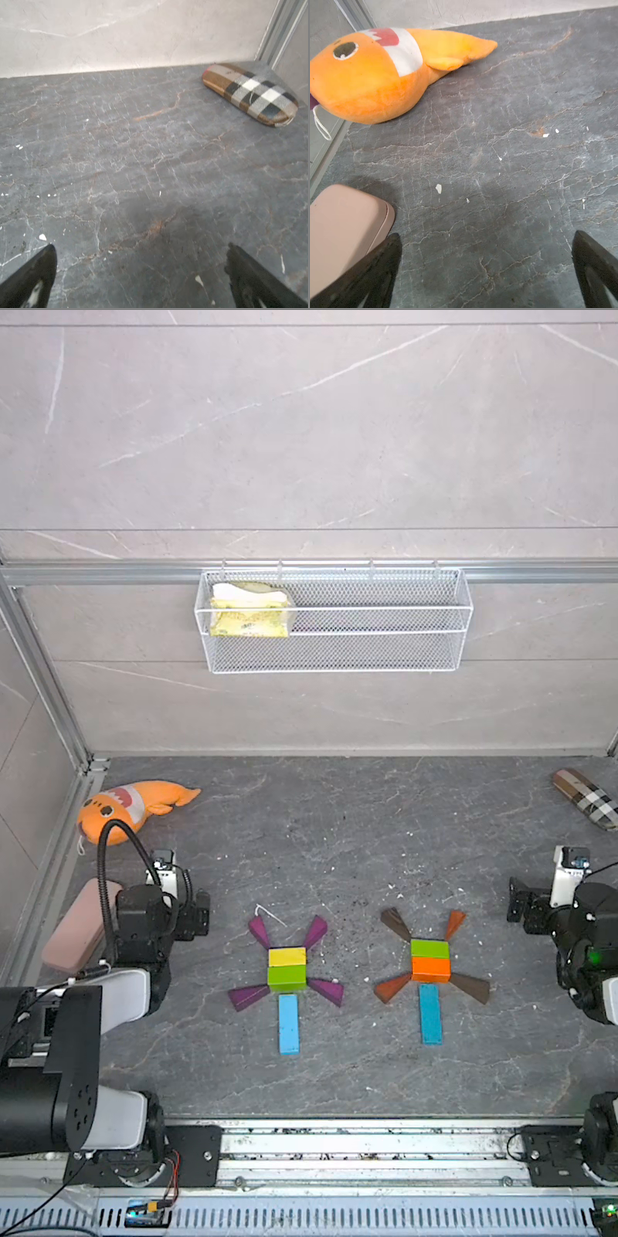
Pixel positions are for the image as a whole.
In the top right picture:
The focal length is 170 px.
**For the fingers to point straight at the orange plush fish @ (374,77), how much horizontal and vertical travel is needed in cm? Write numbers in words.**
eleven centimetres to the left, seven centimetres up

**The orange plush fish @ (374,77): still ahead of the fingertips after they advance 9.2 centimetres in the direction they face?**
yes

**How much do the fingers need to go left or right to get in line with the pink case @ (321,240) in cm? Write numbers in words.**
thirteen centimetres to the left

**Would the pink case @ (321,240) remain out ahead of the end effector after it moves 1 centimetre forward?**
yes

